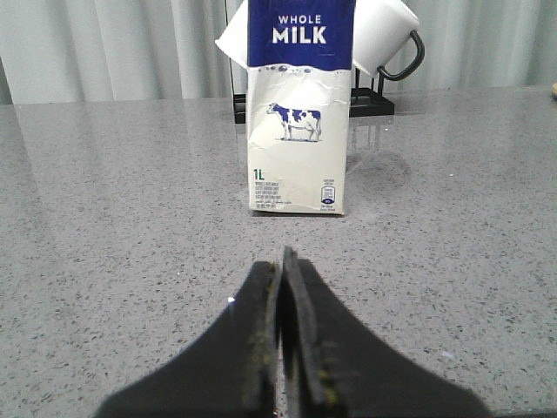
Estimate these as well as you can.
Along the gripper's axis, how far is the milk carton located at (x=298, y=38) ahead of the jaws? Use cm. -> 20.1
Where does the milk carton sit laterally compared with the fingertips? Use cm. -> right: 1.6
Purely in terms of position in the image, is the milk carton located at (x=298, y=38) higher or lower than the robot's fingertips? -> higher
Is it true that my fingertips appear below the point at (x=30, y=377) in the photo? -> no
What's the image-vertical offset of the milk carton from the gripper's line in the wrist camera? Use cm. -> up: 6.7
